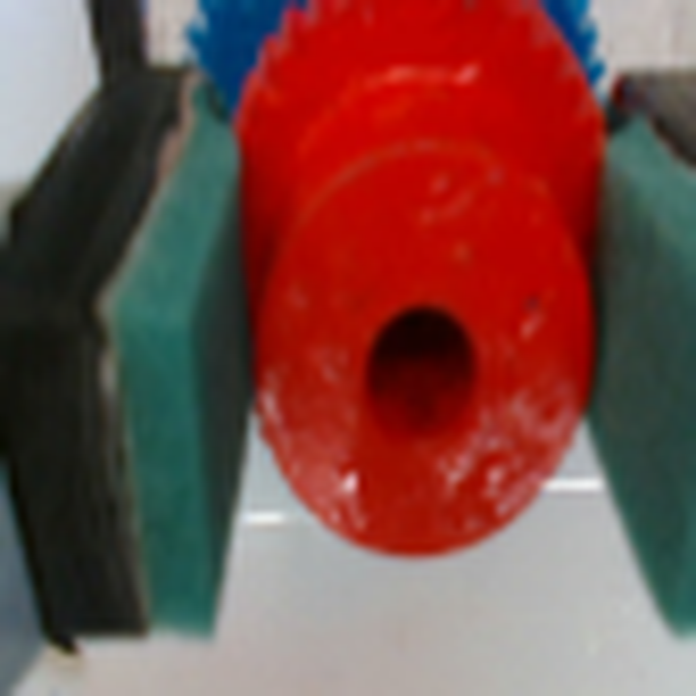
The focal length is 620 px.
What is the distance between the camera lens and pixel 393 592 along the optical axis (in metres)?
0.311

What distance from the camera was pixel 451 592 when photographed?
0.310 m

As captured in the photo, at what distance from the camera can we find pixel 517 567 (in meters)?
0.311

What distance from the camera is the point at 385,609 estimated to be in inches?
12.28

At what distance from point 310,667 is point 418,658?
5.9cm

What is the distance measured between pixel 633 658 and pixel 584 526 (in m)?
0.086

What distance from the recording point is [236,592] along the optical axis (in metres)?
0.314

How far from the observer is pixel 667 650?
0.307 m

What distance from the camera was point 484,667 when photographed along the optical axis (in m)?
0.313

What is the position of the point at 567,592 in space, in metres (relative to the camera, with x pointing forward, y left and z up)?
(0.309, -0.117, -0.130)

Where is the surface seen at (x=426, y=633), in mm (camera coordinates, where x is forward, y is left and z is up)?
(313, -41, -152)

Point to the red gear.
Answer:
(410, 343)

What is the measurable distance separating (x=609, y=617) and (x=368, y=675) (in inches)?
5.35

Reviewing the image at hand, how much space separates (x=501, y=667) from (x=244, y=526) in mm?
161

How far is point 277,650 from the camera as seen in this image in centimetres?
31.4
